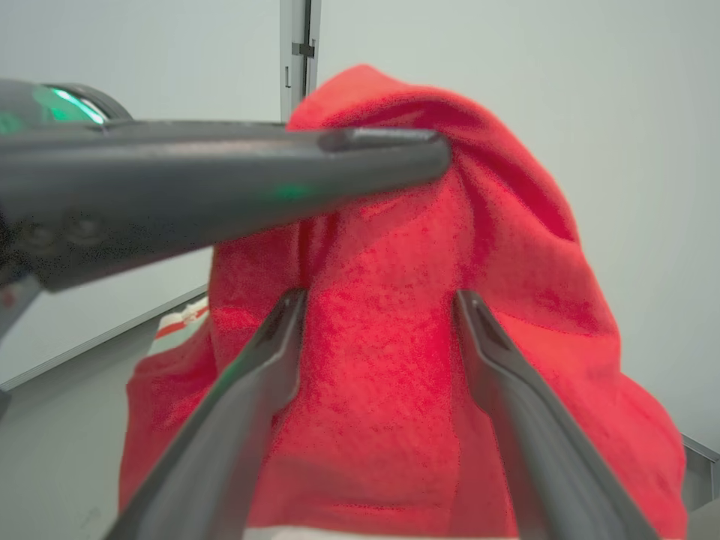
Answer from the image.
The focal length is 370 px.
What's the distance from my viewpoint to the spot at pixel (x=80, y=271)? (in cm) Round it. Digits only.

7

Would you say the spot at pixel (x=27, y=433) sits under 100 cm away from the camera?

yes

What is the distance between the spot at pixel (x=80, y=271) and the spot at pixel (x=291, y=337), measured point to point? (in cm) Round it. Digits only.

5

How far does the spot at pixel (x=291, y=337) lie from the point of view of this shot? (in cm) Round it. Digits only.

9

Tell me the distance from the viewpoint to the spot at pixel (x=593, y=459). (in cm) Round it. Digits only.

6

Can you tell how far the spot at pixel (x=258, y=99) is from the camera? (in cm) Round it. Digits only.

65

